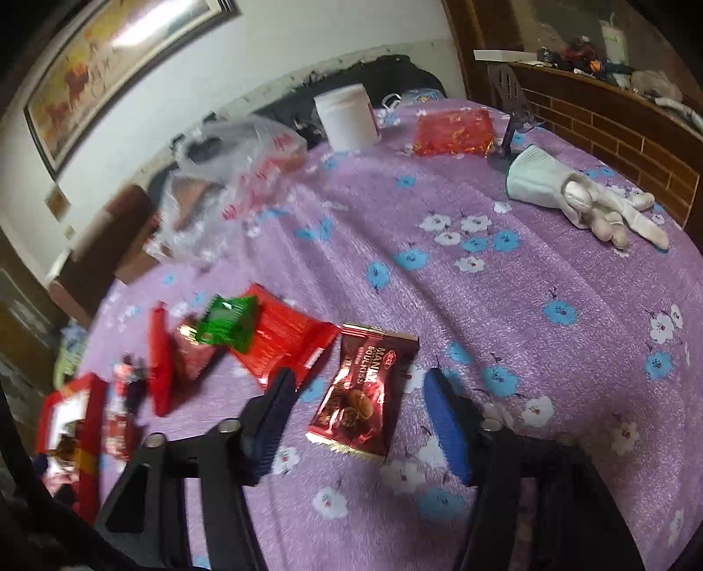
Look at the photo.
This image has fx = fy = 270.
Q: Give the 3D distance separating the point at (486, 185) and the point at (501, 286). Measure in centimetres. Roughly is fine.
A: About 14 cm.
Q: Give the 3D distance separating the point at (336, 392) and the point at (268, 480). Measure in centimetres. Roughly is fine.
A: About 7 cm.
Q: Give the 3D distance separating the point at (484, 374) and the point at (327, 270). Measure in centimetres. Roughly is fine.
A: About 14 cm.
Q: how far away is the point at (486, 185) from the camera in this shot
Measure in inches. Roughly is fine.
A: About 9 in.
